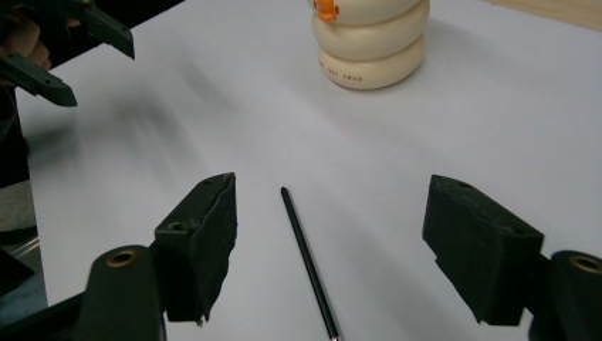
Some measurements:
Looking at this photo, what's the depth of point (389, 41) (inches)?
9.7 inches
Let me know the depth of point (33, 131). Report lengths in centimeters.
38.4 centimeters
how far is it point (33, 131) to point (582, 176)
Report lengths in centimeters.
55.4 centimeters
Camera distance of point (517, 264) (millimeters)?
67 millimeters
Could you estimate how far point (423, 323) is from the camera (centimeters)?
17.4 centimeters
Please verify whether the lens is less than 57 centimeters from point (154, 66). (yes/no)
Yes
